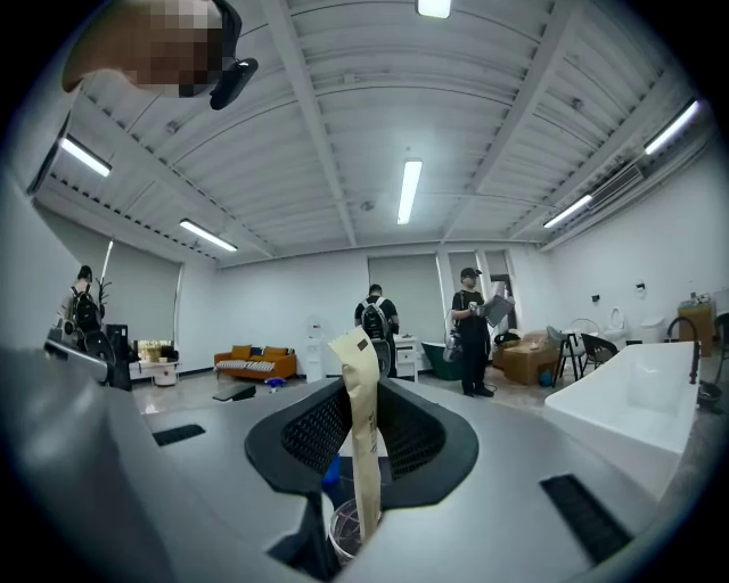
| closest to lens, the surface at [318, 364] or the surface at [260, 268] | The surface at [318, 364] |
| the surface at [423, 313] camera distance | 3.6 metres |
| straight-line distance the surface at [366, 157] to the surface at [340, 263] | 2.3 metres |
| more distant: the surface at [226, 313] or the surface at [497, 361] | The surface at [226, 313] |
